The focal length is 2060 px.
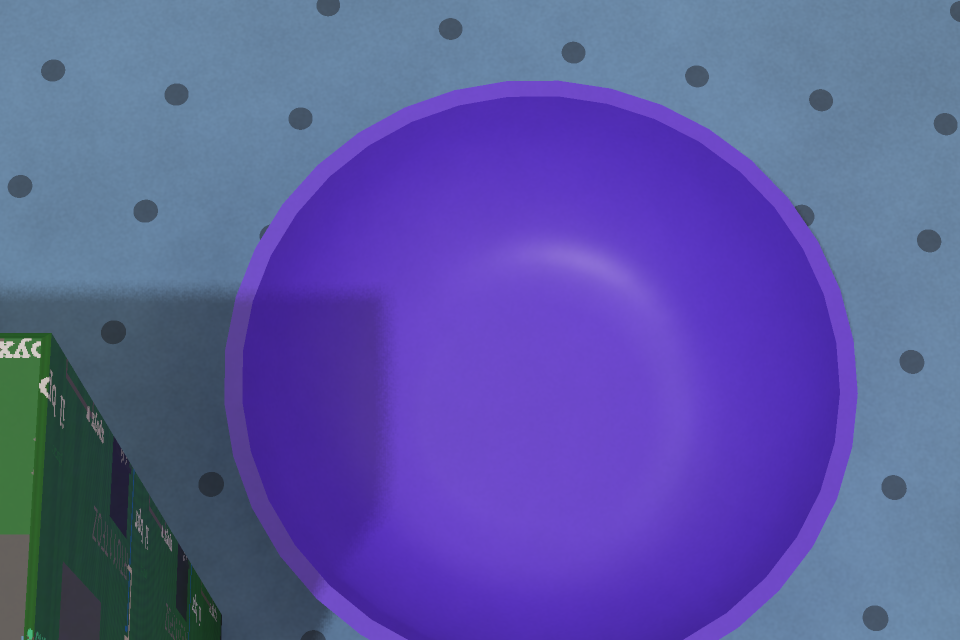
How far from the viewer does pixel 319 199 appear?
358mm

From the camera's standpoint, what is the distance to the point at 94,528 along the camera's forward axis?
0.740ft

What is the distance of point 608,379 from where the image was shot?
375 millimetres

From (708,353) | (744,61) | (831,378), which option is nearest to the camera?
(831,378)

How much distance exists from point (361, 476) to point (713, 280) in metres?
0.073

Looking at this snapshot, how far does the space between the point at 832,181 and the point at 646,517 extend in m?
0.076

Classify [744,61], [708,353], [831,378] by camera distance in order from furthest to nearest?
[744,61] → [708,353] → [831,378]

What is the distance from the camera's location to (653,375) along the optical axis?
37.5 centimetres

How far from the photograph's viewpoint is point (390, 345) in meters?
0.375

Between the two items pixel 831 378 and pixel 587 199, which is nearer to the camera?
pixel 831 378

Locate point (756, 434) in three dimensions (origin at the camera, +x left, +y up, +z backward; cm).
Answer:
(-4.9, -2.0, -36.4)

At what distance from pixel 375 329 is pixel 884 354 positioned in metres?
0.094

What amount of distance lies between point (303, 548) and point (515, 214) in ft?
0.254

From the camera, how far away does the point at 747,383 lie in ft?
1.208

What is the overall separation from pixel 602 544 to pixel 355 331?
0.192 feet

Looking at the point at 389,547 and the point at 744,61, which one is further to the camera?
the point at 744,61

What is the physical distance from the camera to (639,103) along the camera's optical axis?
36.2 cm

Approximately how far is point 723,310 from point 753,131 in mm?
42

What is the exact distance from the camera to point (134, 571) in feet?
0.840

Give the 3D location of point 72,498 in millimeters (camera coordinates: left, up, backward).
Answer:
(42, -18, -212)

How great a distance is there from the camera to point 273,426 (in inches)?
13.92

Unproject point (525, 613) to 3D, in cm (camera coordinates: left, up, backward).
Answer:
(-0.8, -5.1, -35.5)
